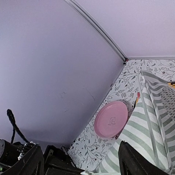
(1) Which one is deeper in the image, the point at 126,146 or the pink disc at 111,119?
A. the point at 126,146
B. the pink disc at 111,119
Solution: B
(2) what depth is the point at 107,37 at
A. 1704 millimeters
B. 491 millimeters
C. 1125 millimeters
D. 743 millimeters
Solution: D
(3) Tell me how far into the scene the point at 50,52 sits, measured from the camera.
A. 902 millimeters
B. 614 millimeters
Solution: B
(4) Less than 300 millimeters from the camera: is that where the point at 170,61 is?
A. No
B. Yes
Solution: A
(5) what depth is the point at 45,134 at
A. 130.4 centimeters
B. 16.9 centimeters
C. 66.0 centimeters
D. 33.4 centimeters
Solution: C
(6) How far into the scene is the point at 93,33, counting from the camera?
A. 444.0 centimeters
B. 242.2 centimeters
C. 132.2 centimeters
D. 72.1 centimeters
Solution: D
